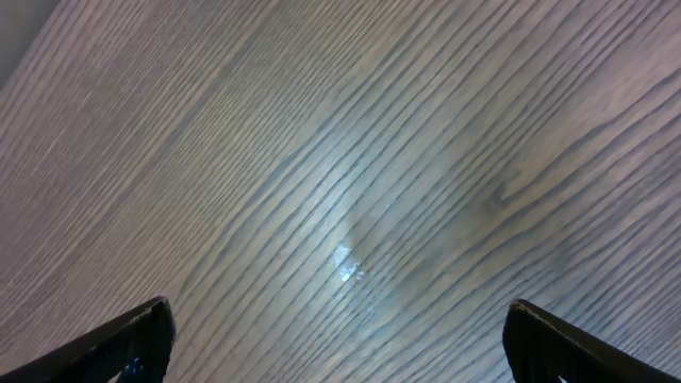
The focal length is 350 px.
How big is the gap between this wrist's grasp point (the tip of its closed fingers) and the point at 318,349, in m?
0.164

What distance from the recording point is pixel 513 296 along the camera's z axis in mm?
211

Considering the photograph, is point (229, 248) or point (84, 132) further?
point (84, 132)

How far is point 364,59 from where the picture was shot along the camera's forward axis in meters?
0.234

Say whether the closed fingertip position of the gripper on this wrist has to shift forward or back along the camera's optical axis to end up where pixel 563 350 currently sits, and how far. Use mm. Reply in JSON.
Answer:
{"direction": "back", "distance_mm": 24}

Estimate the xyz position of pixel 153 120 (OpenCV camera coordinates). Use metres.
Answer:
(-0.146, -0.055, 0.272)

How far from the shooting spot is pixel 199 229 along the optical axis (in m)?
0.262

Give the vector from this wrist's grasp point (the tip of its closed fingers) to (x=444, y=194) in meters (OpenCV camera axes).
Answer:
(0.069, -0.032, 0.127)

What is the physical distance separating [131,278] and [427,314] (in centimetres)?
23.0

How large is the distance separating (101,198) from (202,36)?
15.6 centimetres

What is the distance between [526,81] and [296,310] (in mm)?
212

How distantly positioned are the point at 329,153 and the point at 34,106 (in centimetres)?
27.2

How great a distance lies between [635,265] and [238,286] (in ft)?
0.828

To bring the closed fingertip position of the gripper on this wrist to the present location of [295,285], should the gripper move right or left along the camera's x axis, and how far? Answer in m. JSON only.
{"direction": "left", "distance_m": 0.030}

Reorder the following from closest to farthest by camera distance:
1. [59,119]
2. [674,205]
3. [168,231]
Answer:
1. [674,205]
2. [168,231]
3. [59,119]

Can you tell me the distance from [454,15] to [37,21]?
13.62 inches

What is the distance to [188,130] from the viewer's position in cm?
26.5

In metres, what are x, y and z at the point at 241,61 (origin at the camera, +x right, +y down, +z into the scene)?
(-0.071, -0.096, 0.255)

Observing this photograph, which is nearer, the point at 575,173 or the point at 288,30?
the point at 575,173

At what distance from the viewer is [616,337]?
19.9 cm

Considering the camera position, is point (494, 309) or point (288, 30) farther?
point (288, 30)

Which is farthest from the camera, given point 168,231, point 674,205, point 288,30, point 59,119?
point 59,119

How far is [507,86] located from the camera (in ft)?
0.700

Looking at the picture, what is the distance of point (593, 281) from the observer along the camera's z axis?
202mm

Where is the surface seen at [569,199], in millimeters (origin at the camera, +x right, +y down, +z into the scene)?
(139, 6, 205)

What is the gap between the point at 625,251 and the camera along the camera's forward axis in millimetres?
198

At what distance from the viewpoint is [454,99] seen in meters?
0.221
